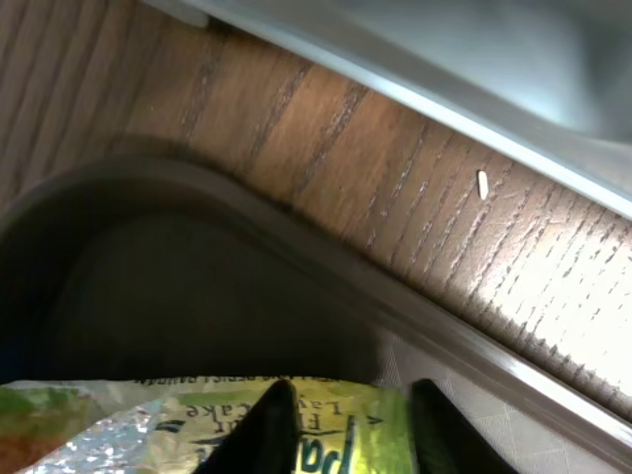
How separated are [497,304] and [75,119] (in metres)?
0.12

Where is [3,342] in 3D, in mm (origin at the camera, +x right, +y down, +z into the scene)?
(-89, 30, 130)

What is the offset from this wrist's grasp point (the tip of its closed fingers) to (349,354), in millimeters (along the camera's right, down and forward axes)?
(1, -3, 18)

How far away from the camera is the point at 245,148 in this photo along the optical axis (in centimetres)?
11.0

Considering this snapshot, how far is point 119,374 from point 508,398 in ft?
0.35

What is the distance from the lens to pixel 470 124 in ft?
0.30

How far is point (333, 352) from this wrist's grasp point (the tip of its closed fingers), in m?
0.02

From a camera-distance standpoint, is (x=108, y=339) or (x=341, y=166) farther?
(x=108, y=339)

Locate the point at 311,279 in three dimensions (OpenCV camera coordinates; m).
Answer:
(-0.001, 0.011, 0.112)

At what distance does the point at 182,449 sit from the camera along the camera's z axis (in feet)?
0.28

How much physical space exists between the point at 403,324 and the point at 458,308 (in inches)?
0.58

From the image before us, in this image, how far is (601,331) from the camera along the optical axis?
0.324ft

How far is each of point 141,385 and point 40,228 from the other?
2.27 inches

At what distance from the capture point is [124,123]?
0.379 feet

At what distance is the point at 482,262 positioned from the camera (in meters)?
0.10

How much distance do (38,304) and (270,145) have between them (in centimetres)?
8.2

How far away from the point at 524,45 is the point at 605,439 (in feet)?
0.32

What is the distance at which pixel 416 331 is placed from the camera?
109 mm

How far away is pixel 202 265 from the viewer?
0.12 m

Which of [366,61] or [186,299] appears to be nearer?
[366,61]

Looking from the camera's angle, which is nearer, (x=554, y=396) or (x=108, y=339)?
(x=554, y=396)

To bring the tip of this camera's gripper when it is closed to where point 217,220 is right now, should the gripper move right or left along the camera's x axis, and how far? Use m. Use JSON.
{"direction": "left", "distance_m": 0.033}

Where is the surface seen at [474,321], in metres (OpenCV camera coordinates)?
(0.040, 0.022, 0.105)

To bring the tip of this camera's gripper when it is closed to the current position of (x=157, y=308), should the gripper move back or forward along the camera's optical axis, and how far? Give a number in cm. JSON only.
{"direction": "forward", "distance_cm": 2.7}

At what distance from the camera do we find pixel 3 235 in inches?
4.96
